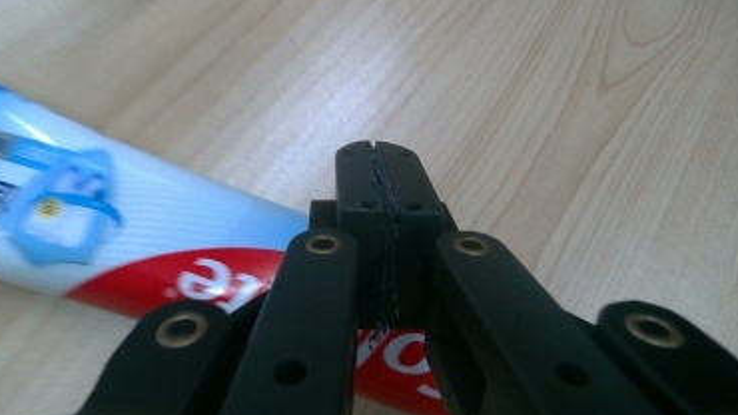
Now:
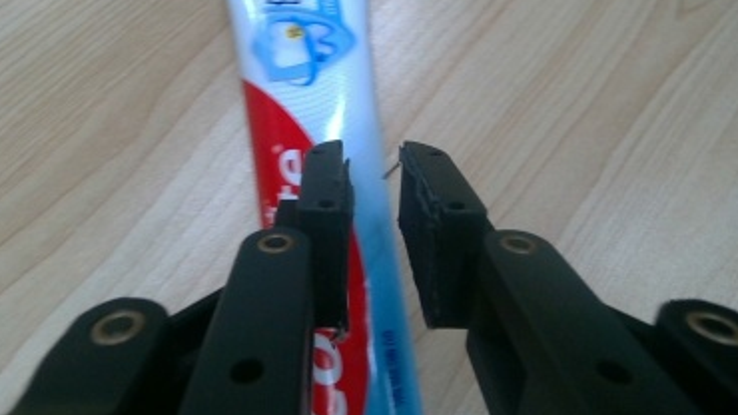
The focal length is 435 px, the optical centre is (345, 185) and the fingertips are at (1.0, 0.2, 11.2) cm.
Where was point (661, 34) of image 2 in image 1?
[585, 112]
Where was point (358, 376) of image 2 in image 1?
out of view
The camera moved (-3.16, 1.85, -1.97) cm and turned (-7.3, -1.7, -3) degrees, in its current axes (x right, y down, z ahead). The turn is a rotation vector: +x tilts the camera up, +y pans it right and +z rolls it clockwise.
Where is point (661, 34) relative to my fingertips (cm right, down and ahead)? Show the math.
Same point in image 1: (585, 112)
Lens distortion: small
With the camera's turn undone = (585, 112) rotated by (7.3, 1.7, 3) degrees = (615, 65)
Parallax in x = 615 − 661 = -46 px
Pixels from centre = 615 − 345 = 270 px
Depth = (focal length × move right − pixels from centre × move ahead) ÷ parallax = (435 × (-3.16) − 270 × (-1.97)) ÷ (-46) = (-1374.6 − (-531.9)) ÷ (-46) = -842.7 ÷ (-46) = 18.3 cm
Right of the camera ≈ 13.5 cm
Down from the camera ≈ -6.4 cm
Offset = (right, down, depth) − fingertips = (13.5, -6.4, 18.3) − (1.0, 0.2, 11.2) = (12.5, -6.6, 7.1) cm
Is that point where the fingertips would close? no
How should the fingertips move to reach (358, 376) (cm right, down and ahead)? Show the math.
Same point in image 1: out of view, so can't triangulate
Estimated depth ≈ 11.9 cm
Right of the camera = (x − centre x) × depth ÷ focal length = (358 − 345) × 11.9 ÷ 435 = 0.4 cm
Down from the camera = (y − centre y) × depth ÷ focal length = (376 − 185) × 11.9 ÷ 435 = 5.2 cm
Offset = (right, down, depth) − fingertips = (0.4, 5.2, 11.9) − (1.0, 0.2, 11.2) = (-0.6, 5.0, 0.7) cm
Is that point where the fingertips would close? no
